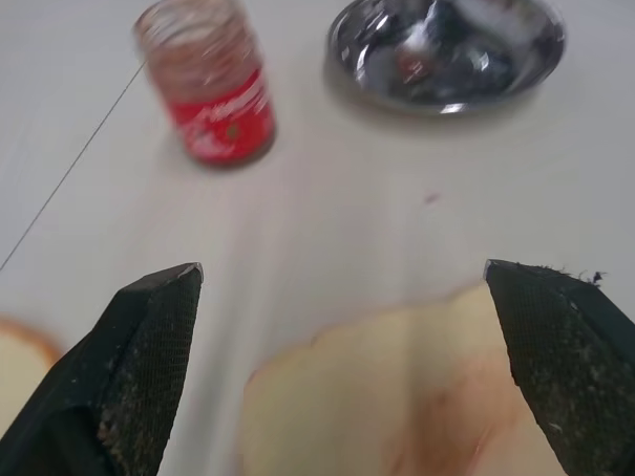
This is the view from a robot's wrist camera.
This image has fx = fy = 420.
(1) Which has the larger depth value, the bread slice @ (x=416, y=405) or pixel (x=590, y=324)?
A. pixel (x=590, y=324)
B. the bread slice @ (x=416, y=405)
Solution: B. the bread slice @ (x=416, y=405)
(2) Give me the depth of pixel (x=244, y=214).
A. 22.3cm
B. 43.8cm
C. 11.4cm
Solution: A. 22.3cm
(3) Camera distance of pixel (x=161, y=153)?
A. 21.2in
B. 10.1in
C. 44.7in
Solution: B. 10.1in
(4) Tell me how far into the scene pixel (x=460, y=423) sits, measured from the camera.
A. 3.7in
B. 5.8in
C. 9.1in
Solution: B. 5.8in
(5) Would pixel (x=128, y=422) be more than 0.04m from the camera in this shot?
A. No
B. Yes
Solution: B. Yes
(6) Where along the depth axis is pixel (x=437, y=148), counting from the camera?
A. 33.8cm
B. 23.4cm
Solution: B. 23.4cm
